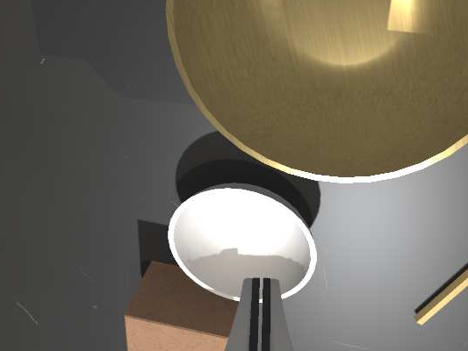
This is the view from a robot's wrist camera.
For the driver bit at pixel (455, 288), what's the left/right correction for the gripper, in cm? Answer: 10.5 cm to the right
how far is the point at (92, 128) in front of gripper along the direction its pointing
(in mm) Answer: 129 mm
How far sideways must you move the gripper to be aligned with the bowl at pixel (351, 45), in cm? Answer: 3.8 cm to the right
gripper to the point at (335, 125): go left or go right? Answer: right
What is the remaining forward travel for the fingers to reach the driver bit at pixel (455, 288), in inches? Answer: 4.0 in
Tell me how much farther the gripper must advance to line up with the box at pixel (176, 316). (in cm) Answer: 9.8 cm
